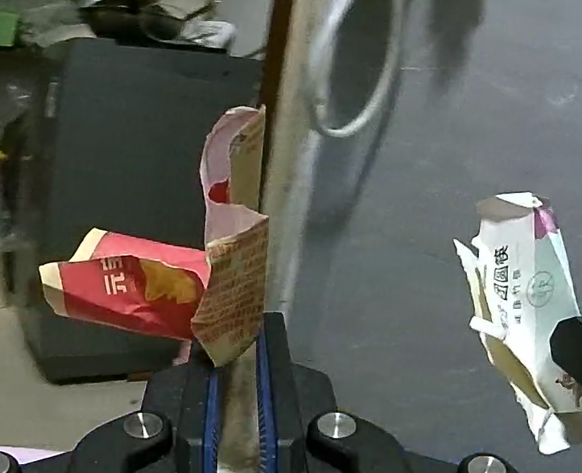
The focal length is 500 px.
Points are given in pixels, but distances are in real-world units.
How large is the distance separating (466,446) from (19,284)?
1273mm

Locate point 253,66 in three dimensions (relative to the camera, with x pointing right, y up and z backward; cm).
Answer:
(-9.1, 43.3, -120.5)

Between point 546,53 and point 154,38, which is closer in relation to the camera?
point 546,53

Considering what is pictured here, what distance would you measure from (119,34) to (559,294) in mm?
1228

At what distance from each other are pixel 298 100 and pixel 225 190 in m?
0.782

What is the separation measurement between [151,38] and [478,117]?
799 millimetres

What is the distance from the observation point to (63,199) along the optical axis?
3.270 feet

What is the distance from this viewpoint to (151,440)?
0.242 ft

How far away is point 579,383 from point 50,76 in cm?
121.5

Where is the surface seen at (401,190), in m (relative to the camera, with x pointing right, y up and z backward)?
(0.189, 0.077, -0.828)

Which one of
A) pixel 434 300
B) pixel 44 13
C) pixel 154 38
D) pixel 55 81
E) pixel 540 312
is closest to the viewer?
pixel 540 312

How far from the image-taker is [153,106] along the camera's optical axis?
1067 millimetres

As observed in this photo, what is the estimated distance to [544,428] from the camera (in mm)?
155

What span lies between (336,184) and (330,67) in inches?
8.53

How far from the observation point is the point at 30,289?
1.162m

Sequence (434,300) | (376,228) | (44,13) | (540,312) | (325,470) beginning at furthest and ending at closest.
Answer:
(44,13) > (376,228) > (434,300) > (540,312) > (325,470)

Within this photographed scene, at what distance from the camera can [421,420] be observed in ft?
2.491

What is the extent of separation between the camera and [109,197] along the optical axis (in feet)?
3.475

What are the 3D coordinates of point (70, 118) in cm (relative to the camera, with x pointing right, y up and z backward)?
(-46.6, 24.9, -95.6)

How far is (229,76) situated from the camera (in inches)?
46.18

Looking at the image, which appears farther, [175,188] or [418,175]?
[175,188]

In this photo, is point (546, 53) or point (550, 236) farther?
point (546, 53)

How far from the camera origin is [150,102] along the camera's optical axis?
1.061 m
